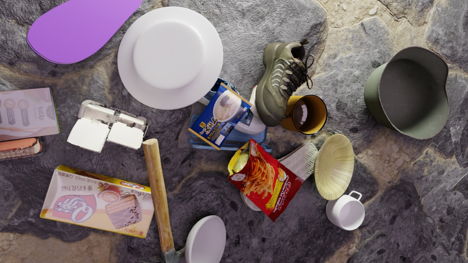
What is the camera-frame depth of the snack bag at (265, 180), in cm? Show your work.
Opposite edges: (232, 156), (289, 202)
Physical size parallel to the image plane ≈ 18.0 cm
Apparent size = √((289 - 232)² + (202 - 156)²) = 73 px
Focal length ≈ 340 px
Depth = focal length · physical size / apparent size = 340 · 18.0 / 73 = 83.8 cm
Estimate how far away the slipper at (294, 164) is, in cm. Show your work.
Opposite edges: (244, 202), (317, 150)
Physical size parallel to the image plane ≈ 24.3 cm
Apparent size = √((317 - 244)² + (202 - 150)²) = 90 px
Depth = focal length · physical size / apparent size = 340 · 24.3 / 90 = 91.8 cm
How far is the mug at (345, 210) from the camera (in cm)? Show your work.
Opposite edges: (352, 190), (352, 230)
Physical size parallel to the image plane ≈ 11.5 cm
Apparent size = 230 - 190 = 40 px
Depth = focal length · physical size / apparent size = 340 · 11.5 / 40 = 97.8 cm
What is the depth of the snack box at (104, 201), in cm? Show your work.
Opposite edges: (47, 189), (153, 214)
Physical size parallel to the image plane ≈ 24.7 cm
Apparent size = √((153 - 47)² + (214 - 189)²) = 109 px
Depth = focal length · physical size / apparent size = 340 · 24.7 / 109 = 77.0 cm
